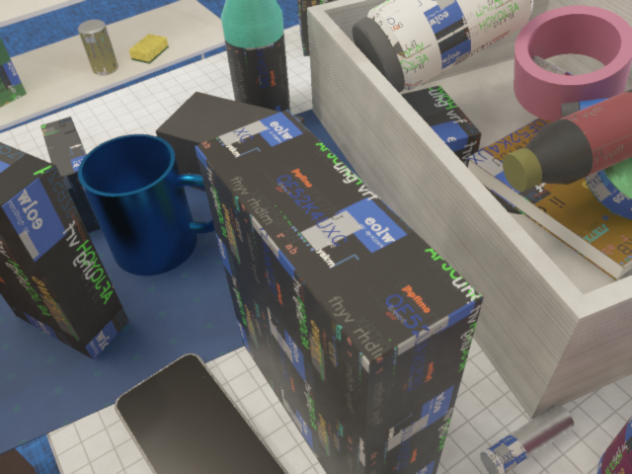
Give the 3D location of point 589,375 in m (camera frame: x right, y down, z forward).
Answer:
(0.182, 0.092, 0.398)

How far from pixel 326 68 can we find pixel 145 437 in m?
0.371

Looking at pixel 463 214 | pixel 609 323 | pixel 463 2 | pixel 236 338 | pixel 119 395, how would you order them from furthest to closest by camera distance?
pixel 463 2, pixel 236 338, pixel 119 395, pixel 463 214, pixel 609 323

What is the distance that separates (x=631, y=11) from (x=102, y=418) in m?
0.594

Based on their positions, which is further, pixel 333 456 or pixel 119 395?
pixel 119 395

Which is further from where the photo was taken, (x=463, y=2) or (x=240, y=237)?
(x=463, y=2)

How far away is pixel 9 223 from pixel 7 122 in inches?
47.91

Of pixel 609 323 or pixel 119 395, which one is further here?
pixel 119 395

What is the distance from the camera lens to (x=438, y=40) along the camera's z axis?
0.514 metres

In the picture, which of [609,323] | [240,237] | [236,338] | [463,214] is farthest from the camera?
[236,338]

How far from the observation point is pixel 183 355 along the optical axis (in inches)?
17.76

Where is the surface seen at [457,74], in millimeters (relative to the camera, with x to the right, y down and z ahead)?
(166, -190, 700)

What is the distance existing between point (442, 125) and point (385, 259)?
350 millimetres

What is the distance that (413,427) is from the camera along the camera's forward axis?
11.84 inches

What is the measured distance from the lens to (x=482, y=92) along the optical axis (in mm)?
674

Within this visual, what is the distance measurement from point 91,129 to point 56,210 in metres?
0.318

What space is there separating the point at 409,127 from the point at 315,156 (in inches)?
6.36

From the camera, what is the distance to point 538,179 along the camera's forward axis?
0.439m

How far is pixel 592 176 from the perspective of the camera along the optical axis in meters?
0.497

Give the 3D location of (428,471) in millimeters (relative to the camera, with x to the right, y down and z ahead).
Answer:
(69, 145, 369)

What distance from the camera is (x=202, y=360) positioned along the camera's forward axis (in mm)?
449

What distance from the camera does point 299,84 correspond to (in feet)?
2.325

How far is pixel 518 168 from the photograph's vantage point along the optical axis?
1.440ft
